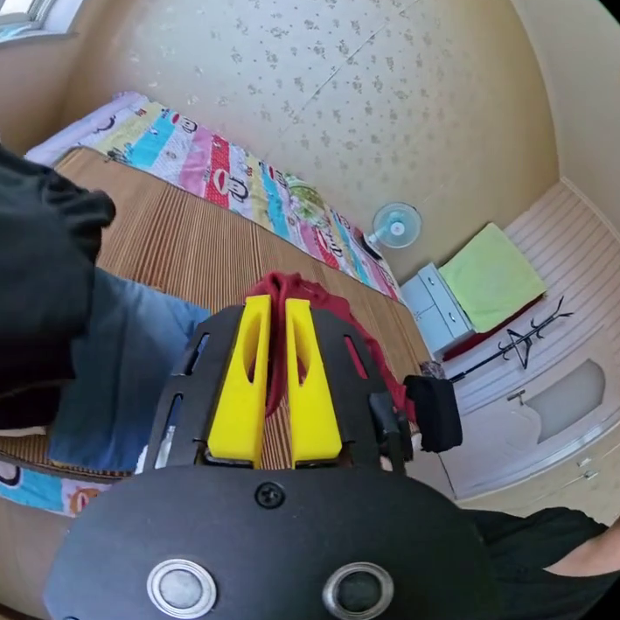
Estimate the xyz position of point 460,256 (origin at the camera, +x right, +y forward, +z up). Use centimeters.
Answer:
(170.3, 245.1, 57.7)

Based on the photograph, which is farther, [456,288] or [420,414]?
[456,288]

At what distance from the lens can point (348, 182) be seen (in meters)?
1.655

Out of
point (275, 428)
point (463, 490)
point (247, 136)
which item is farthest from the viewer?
point (463, 490)

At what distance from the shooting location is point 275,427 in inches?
18.45

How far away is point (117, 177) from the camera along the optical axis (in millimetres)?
511

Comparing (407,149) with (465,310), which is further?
(465,310)

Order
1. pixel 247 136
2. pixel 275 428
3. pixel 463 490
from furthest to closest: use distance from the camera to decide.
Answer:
pixel 463 490 > pixel 247 136 > pixel 275 428

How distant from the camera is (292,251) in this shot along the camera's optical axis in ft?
3.281

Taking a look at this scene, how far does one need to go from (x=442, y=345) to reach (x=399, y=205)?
144.3 cm

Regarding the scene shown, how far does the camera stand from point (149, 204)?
1.850 feet

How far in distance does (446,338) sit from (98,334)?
2.615 meters

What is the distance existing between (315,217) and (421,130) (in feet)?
3.586

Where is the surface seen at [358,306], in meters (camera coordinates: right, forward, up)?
(0.233, 1.178, 0.016)

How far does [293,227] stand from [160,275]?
0.812 metres

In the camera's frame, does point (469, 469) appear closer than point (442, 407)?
No

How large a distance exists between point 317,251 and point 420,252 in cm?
168.8

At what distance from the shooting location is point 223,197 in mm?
869

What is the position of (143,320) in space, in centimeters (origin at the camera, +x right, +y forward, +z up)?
(-24.9, 31.5, -1.8)

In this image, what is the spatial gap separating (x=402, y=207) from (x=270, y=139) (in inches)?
40.52

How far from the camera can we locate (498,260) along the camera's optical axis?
7.004 ft

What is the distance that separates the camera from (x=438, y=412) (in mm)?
945

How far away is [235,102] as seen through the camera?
1053mm
